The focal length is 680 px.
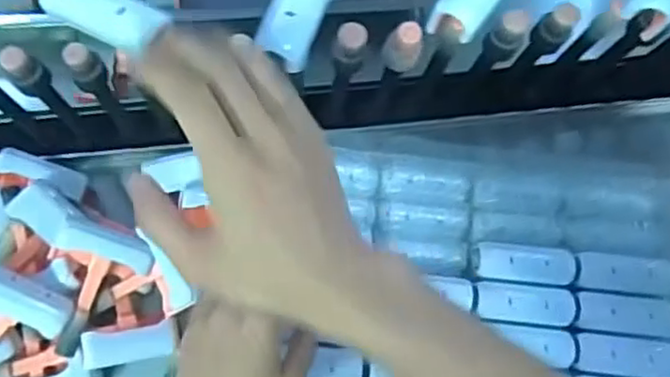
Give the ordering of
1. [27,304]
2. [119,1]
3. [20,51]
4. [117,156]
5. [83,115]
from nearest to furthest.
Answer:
1. [119,1]
2. [20,51]
3. [27,304]
4. [83,115]
5. [117,156]

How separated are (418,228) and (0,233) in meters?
0.360

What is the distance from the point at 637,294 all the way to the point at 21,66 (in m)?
0.492

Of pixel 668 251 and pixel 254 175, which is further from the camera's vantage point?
pixel 668 251

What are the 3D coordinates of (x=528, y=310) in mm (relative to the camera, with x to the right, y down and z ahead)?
(153, 97, 546)

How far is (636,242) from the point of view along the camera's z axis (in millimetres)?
582

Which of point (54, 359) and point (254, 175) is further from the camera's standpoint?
point (54, 359)

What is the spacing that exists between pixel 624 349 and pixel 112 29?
44.3 centimetres

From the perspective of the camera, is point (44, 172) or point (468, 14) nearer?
point (468, 14)

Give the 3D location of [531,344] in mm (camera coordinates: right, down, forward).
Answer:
(154, 122, 542)

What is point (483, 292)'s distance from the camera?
54.8 centimetres

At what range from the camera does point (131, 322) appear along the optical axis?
1.839 ft

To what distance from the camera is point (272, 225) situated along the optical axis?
0.323 meters

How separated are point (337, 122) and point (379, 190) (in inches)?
2.90

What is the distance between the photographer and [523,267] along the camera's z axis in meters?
0.552

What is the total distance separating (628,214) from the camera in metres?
0.588

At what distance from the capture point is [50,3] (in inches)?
15.47

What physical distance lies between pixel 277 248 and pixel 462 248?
286 mm

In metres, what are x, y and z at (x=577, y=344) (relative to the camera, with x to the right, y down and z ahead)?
(0.190, 0.122, 0.543)

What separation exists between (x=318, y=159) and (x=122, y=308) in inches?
11.79

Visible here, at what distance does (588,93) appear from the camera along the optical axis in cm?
65.3

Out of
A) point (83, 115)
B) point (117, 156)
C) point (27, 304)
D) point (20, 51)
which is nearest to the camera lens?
point (20, 51)

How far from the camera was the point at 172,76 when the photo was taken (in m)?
0.304
